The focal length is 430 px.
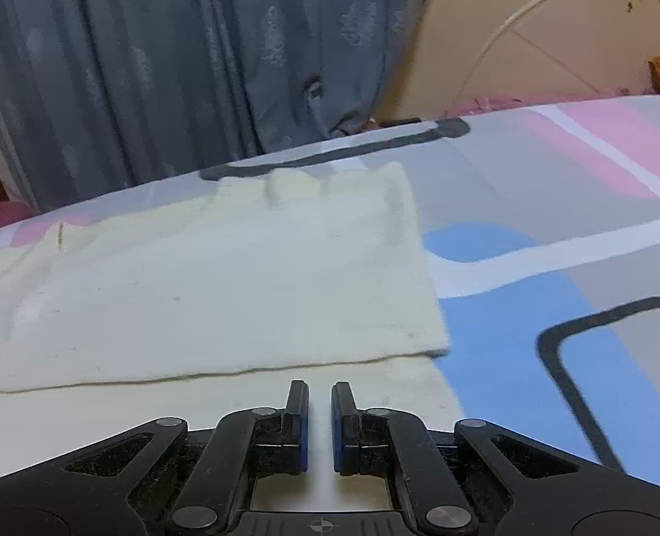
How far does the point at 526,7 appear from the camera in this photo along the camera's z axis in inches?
39.89

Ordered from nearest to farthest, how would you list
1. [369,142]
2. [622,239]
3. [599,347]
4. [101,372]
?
[599,347], [101,372], [622,239], [369,142]

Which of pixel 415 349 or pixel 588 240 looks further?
pixel 588 240

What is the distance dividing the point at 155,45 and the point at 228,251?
3.295ft

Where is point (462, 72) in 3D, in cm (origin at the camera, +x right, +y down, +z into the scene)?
(39.0, -57.9, 113.0)

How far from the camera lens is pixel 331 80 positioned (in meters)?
1.03

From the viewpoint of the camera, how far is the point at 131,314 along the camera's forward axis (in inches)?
8.84

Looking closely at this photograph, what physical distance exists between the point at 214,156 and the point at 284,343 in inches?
43.27

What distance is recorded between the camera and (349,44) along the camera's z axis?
0.99 meters

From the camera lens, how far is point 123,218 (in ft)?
1.02

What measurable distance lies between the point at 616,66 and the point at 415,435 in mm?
1610

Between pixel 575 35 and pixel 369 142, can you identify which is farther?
pixel 575 35

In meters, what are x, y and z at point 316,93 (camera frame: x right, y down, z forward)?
(-0.034, -0.450, 1.037)

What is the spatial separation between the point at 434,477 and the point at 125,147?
124.1cm

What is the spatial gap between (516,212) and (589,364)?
11.9 cm

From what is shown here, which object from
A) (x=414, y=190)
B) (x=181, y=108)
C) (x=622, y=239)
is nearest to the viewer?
(x=622, y=239)

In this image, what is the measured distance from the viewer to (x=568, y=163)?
0.29m

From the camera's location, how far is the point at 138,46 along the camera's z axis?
0.95 meters

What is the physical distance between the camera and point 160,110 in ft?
3.51

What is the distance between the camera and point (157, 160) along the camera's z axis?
44.85 inches

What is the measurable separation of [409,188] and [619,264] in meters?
0.14

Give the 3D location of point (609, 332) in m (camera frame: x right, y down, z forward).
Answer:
(0.136, 0.030, 0.175)

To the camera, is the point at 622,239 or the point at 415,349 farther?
the point at 622,239
